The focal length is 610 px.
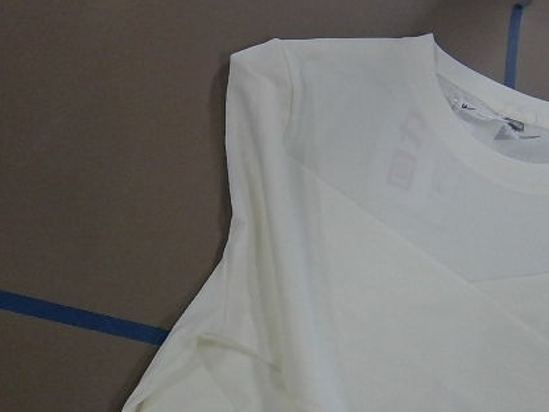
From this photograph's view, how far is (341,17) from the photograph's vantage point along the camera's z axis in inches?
18.68

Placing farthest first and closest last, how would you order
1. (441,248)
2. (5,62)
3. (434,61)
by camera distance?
(434,61), (441,248), (5,62)

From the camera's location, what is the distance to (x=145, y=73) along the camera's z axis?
416 millimetres

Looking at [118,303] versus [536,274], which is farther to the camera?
[536,274]

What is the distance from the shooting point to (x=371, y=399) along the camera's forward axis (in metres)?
0.386

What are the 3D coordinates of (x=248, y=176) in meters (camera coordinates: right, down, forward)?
(-0.017, -0.020, 0.411)

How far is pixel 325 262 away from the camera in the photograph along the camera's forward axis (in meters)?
0.407

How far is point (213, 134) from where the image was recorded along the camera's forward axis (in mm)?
415

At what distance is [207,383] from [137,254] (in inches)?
3.49

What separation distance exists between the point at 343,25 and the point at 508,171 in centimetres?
16.9

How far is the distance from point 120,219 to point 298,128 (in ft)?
0.456

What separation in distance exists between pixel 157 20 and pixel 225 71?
58 mm

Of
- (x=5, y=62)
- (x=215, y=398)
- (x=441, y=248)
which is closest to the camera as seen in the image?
(x=215, y=398)

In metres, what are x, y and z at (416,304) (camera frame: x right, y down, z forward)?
(0.097, 0.067, 0.415)

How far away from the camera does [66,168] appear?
381 mm

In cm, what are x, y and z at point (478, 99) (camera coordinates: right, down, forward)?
(16.1, -8.4, 48.5)

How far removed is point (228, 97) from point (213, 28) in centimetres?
5.5

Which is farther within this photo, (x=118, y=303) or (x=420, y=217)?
(x=420, y=217)

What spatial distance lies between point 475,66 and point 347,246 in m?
0.196

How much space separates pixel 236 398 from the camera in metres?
0.364

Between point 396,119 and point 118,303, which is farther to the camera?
point 396,119

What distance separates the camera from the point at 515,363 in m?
0.421

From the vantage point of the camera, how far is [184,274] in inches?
14.95
